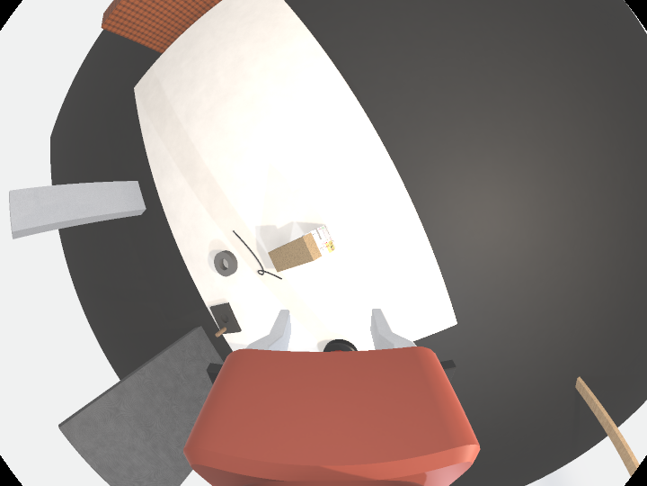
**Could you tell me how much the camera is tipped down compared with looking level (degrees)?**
72°.

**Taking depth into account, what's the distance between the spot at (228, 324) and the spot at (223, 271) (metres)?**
0.17m.

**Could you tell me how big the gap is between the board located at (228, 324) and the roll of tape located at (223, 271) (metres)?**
0.09m.

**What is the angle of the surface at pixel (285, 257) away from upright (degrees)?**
64°.

